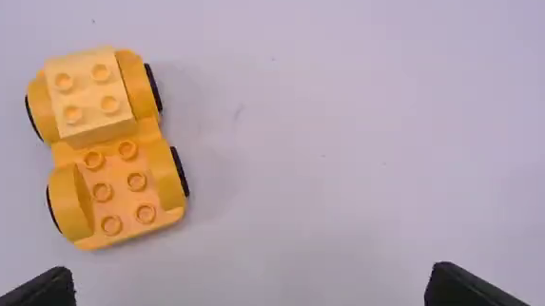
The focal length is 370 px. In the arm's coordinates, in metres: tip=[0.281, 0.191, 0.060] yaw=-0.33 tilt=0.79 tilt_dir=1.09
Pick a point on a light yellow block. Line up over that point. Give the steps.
Light yellow block: pixel (89, 99)
Spot straight below the gripper: (225, 282)
Offset right in the image ≈ -0.064 m
Offset up in the image ≈ 0.079 m
Image right, in the arm's axes = (cos(yaw), sin(yaw)) = (cos(-0.33), sin(-0.33)) = (0.946, -0.324)
Image up, in the arm's axes = (-sin(yaw), cos(yaw)) = (0.324, 0.946)
Move = offset right × image right + offset up × image up = -0.064 × (0.946, -0.324) + 0.079 × (0.324, 0.946) = (-0.035, 0.095) m
Target = tip + move = (0.281, 0.191) + (-0.035, 0.095) = (0.246, 0.286) m
Length of the move = √((-0.035)² + 0.095²) = 0.101 m
Lined up already (within 0.02 m)? 0.101 ≥ 0.02, so no
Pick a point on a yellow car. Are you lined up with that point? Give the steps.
Yellow car: pixel (117, 188)
Spot straight below the gripper: (225, 282)
Offset right in the image ≈ -0.053 m
Offset up in the image ≈ 0.042 m
Image right, in the arm's axes = (cos(yaw), sin(yaw)) = (cos(-0.33), sin(-0.33)) = (0.946, -0.324)
Image up, in the arm's axes = (-sin(yaw), cos(yaw)) = (0.324, 0.946)
Move = offset right × image right + offset up × image up = -0.053 × (0.946, -0.324) + 0.042 × (0.324, 0.946) = (-0.037, 0.057) m
Target = tip + move = (0.281, 0.191) + (-0.037, 0.057) = (0.244, 0.248) m
Length of the move = √((-0.037)² + 0.057²) = 0.068 m
Lined up (within 0.02 m)? 0.068 ≥ 0.02, so no
